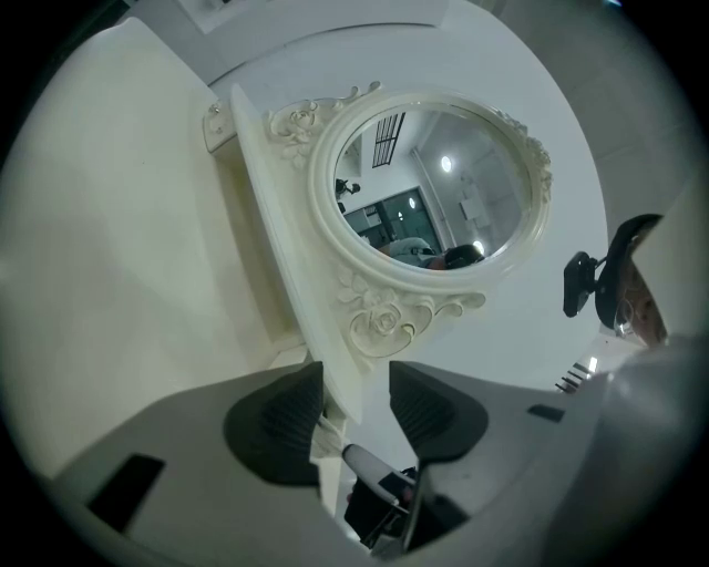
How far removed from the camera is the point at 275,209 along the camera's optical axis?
23.7 cm

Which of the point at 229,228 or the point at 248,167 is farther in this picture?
the point at 229,228

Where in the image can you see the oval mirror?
(439, 182)

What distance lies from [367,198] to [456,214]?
272.2 cm

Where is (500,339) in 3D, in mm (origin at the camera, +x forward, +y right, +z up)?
(350, 388, -160)

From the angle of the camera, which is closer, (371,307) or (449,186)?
(371,307)

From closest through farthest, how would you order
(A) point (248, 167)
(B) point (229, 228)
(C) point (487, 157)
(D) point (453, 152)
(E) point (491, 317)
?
(A) point (248, 167) → (B) point (229, 228) → (E) point (491, 317) → (C) point (487, 157) → (D) point (453, 152)

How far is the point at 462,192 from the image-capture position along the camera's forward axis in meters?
4.030

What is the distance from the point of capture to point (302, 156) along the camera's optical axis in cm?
30.5

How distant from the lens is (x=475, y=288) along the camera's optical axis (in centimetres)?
30.5

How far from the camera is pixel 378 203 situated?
473.0 cm

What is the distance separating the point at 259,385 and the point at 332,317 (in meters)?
0.273

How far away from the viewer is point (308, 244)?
12.72 inches

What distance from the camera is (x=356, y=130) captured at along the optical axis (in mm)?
312

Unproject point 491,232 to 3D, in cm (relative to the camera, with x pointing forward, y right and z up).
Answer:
(370.7, 369.3, 130.8)

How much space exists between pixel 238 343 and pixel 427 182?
236.50 inches

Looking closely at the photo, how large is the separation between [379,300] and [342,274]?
0.089 m

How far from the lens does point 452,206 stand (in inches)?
169.94
